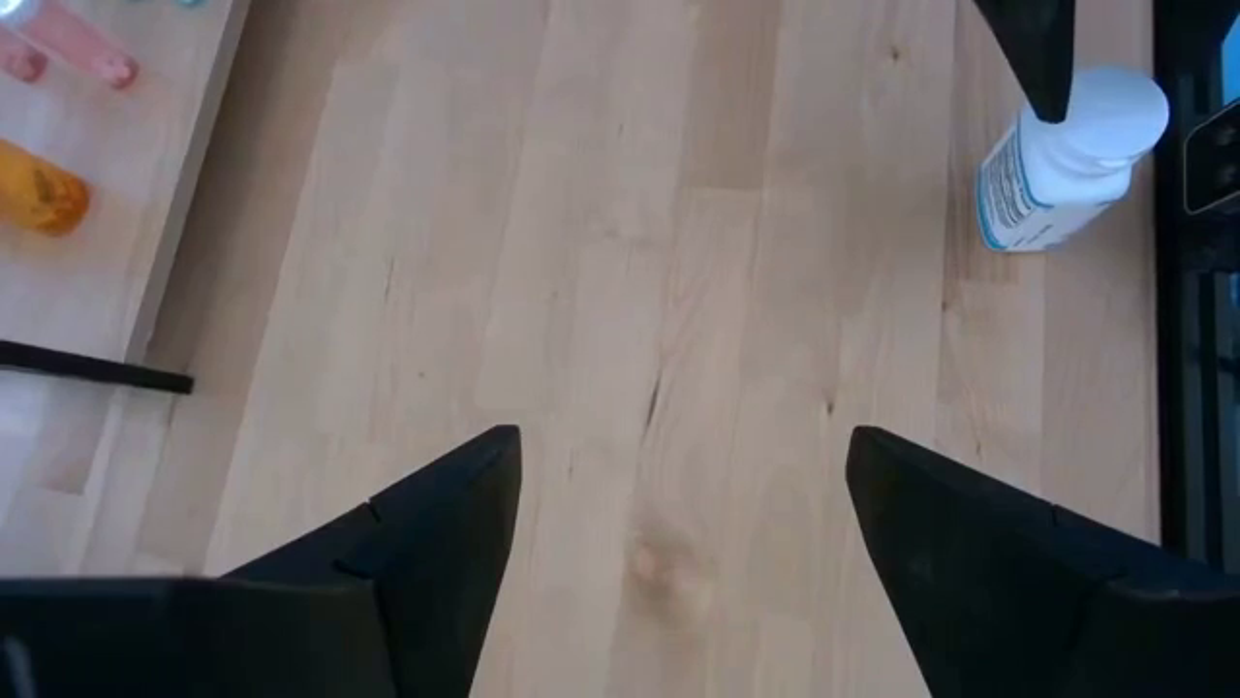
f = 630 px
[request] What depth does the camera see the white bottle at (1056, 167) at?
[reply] 24.6 centimetres
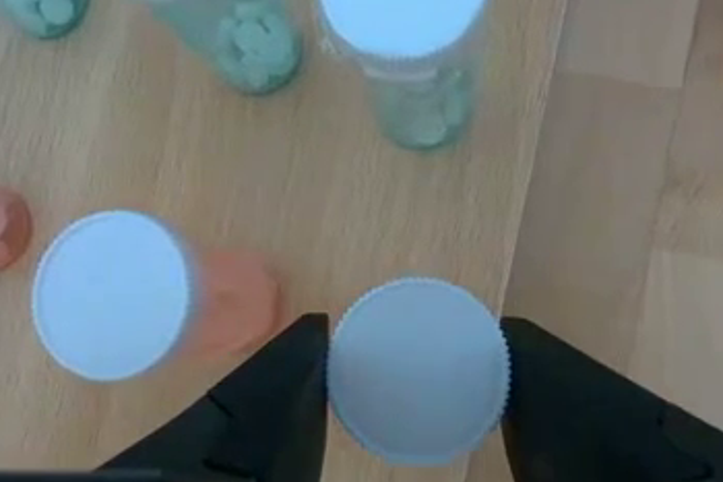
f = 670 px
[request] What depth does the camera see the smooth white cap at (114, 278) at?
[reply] 10.2 centimetres
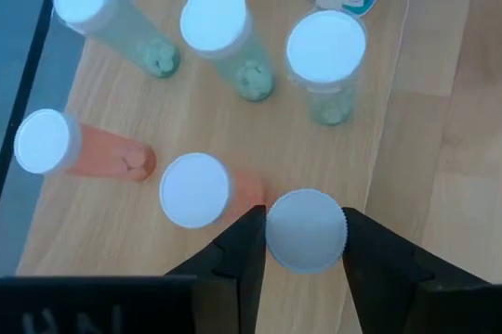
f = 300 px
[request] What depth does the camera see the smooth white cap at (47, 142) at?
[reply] 11.8 centimetres
